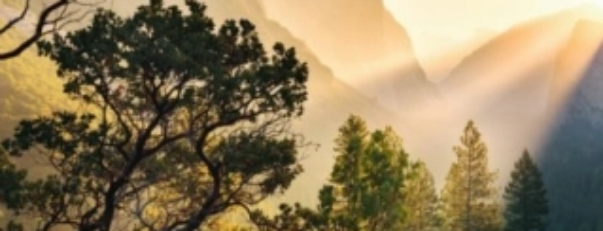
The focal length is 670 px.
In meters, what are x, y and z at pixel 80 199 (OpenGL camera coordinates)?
(-6.20, -2.42, -20.17)

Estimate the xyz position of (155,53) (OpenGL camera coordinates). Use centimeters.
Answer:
(-340, 145, -1678)

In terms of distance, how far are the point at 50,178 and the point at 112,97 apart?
3033mm

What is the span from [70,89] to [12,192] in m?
3.21

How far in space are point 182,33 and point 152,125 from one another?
279 centimetres

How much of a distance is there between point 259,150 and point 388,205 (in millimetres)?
12899

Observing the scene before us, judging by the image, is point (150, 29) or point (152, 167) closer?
point (150, 29)

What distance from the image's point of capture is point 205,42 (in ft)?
57.1

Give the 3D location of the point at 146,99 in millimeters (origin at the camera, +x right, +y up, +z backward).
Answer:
(-4107, 414, -19008)

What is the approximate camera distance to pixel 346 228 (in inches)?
1138

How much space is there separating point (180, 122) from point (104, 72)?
2.73 m

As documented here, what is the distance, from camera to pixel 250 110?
63.0 ft

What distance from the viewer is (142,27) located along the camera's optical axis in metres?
17.6

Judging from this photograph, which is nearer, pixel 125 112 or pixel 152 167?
pixel 125 112

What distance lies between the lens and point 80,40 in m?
17.1

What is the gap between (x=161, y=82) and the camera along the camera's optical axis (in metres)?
18.0

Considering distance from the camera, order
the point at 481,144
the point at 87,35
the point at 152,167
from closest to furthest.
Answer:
the point at 87,35 → the point at 152,167 → the point at 481,144

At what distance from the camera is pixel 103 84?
17772 millimetres

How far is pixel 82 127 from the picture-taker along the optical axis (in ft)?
62.4

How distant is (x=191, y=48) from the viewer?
1709cm

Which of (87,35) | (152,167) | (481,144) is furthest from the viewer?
(481,144)

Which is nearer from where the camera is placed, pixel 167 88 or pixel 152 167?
pixel 167 88

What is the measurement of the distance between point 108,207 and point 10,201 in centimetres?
228
